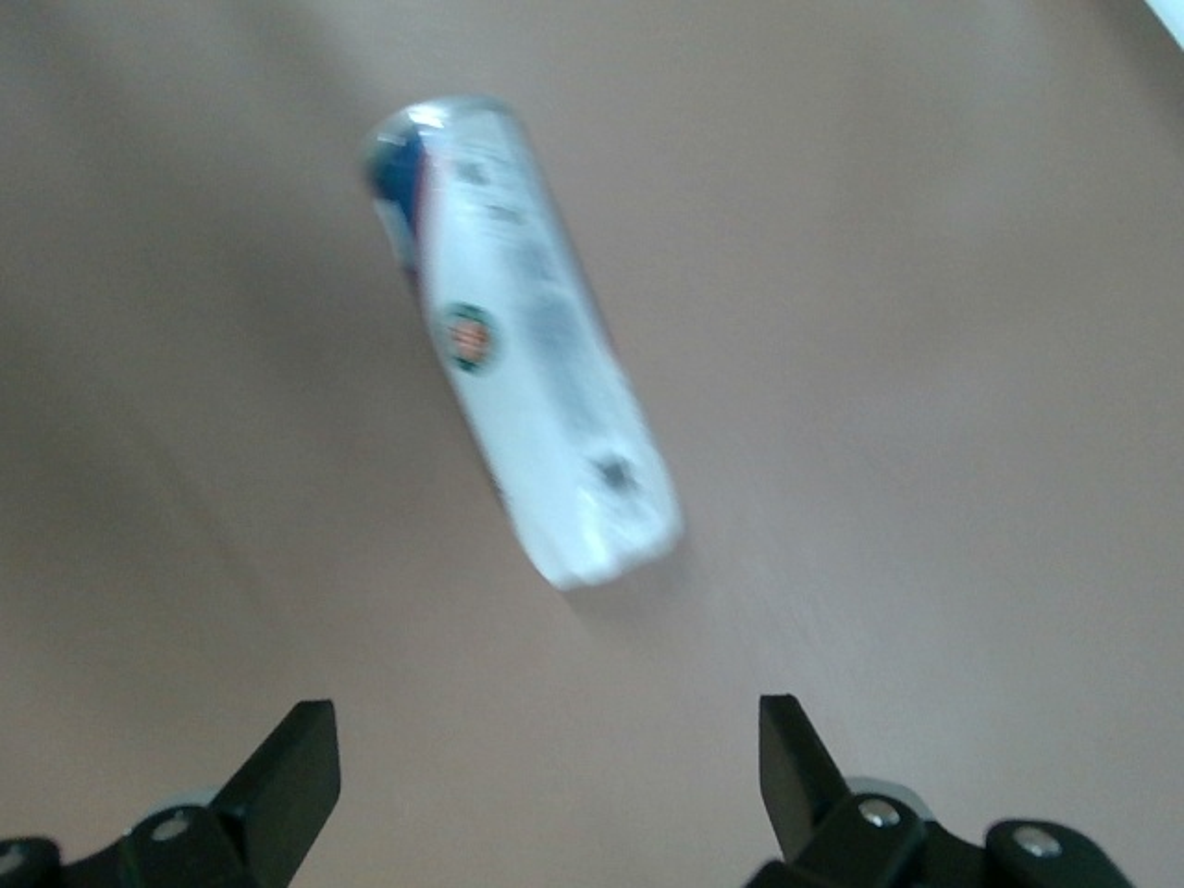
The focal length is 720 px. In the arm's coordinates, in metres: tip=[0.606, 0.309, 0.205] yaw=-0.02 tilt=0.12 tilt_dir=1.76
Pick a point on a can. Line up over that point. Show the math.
Can: pixel (518, 419)
Going straight down, the gripper lands at: (582, 564)
Error right in the picture: about -0.026 m
Error up in the picture: about 0.073 m
Picture right, in the arm's axes = (cos(yaw), sin(yaw)) = (cos(-0.02), sin(-0.02)) = (1.000, -0.020)
Picture up, in the arm's axes = (-sin(yaw), cos(yaw)) = (0.020, 1.000)
Move = error right * picture right + error up * picture up = -0.026 * (1.000, -0.020) + 0.073 * (0.020, 1.000) = (-0.025, 0.074) m
Goal = tip + move = (0.606, 0.309) + (-0.025, 0.074) = (0.581, 0.383) m
Length of the move = sqrt((-0.025)^2 + 0.074^2) = 0.078 m
Lined up before the move (within 0.02 m)? 0.078 >= 0.02, so no
